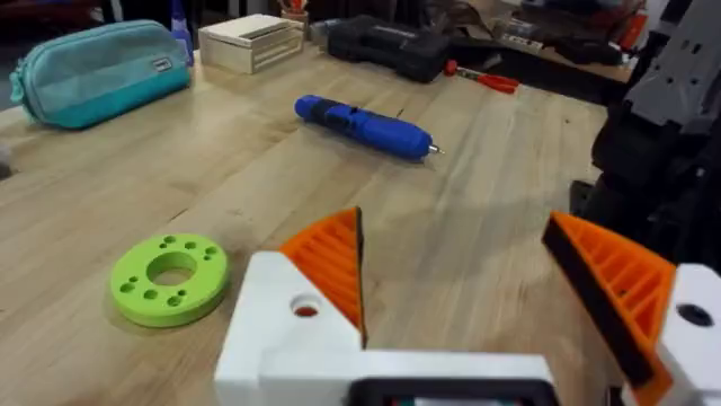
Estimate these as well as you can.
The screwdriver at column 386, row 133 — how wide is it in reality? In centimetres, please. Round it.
The screwdriver at column 386, row 133: about 4 centimetres.
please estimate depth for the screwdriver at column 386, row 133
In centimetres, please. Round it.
It's 55 centimetres away.
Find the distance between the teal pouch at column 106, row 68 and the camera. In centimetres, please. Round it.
Looks like 54 centimetres.
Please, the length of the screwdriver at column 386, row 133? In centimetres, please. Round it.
It comes to about 22 centimetres.
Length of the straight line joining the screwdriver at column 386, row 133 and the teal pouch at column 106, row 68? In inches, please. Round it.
Just about 15 inches.
